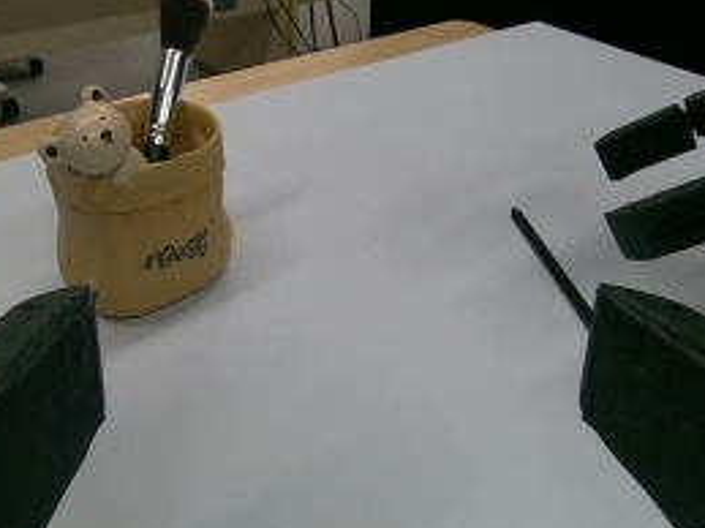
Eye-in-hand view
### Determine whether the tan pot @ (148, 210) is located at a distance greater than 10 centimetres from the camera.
Yes.

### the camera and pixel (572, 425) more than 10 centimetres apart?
Yes.

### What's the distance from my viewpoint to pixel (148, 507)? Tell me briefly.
Estimated at 19.9 centimetres.

